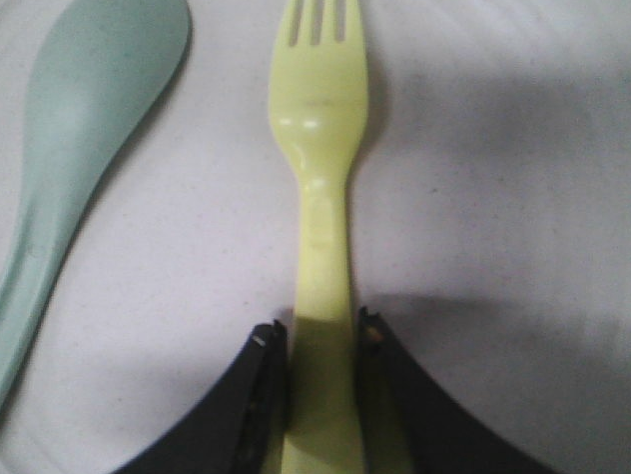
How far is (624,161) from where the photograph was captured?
0.128 meters

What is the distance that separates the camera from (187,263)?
0.453 ft

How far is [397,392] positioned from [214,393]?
0.100 feet

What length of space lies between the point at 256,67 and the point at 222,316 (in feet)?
0.233

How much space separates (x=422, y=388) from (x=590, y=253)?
73 mm

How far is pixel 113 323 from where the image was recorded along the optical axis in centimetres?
13.9

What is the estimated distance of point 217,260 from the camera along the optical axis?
137mm

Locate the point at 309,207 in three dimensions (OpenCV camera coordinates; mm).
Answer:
(-2, -7, 124)

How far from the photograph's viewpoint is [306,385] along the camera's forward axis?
0.115m

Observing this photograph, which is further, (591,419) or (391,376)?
(591,419)

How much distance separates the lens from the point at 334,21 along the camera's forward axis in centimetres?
13.0

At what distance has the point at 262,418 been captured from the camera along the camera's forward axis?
0.254 ft

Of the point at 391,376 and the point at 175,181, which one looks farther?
the point at 175,181

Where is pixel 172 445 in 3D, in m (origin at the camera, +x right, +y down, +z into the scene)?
(-0.020, 0.029, 0.069)

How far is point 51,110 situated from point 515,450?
128 millimetres

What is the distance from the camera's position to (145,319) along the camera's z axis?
5.44 inches

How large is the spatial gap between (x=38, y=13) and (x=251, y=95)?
0.062 meters

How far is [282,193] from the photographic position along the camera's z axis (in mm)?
137

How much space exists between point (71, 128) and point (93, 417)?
79 millimetres

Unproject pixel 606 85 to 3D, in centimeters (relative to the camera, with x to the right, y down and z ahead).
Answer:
(7.6, -4.0, 13.0)
